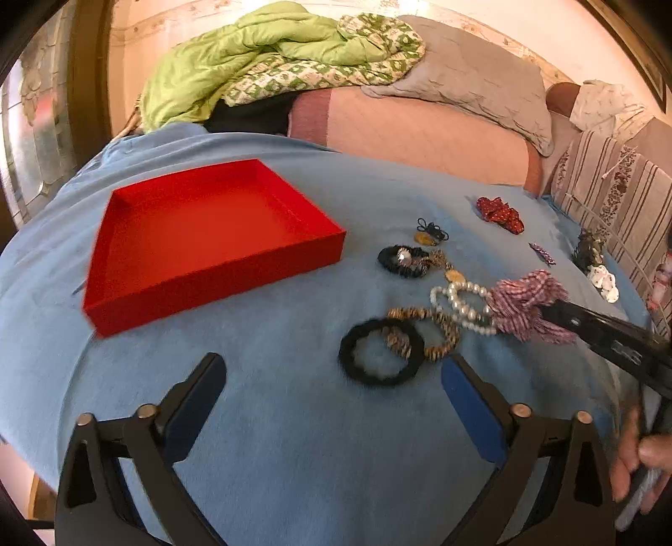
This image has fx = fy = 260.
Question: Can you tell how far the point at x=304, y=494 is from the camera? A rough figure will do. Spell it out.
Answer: ten centimetres

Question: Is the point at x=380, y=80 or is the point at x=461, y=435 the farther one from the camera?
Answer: the point at x=380, y=80

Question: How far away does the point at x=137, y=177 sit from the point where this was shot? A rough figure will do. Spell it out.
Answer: thirty-two centimetres

